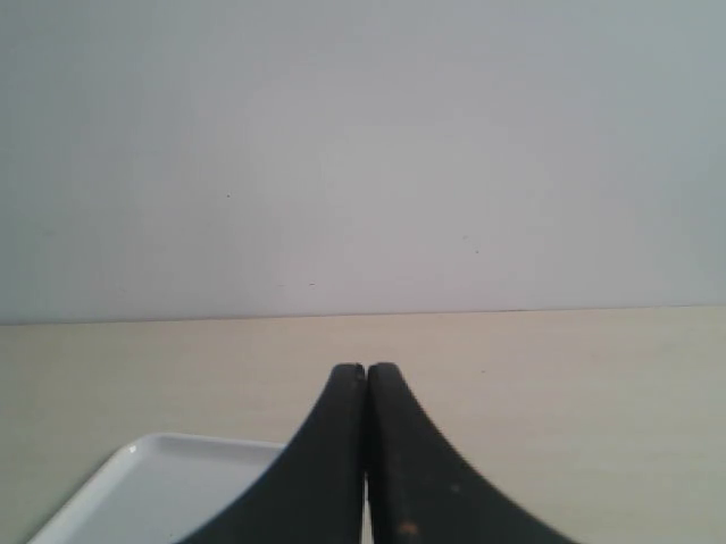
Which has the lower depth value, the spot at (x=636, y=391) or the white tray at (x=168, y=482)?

The white tray at (x=168, y=482).

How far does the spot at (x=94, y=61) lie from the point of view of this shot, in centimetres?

61.1 centimetres.

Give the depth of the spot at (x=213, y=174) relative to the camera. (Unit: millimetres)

657 millimetres.

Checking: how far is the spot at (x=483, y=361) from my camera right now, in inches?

23.6 inches.

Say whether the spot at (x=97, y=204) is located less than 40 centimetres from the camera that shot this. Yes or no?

No.

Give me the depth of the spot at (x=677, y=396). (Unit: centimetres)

52.8 centimetres.

